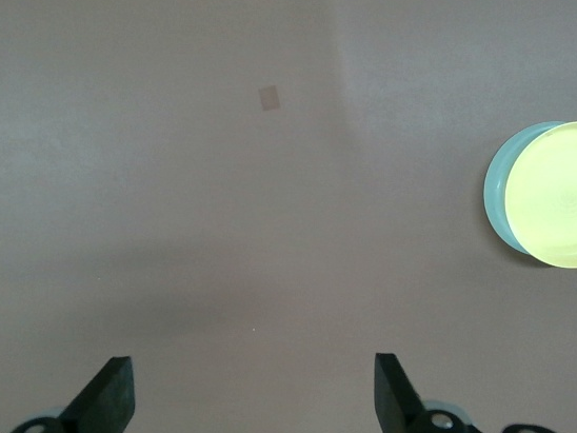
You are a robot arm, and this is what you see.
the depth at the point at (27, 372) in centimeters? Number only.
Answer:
58.8
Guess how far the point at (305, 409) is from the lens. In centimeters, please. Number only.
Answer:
59.0
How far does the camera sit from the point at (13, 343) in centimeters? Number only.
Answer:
58.2
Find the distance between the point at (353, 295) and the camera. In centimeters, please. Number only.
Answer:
56.7
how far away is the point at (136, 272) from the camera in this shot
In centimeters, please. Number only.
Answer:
56.6
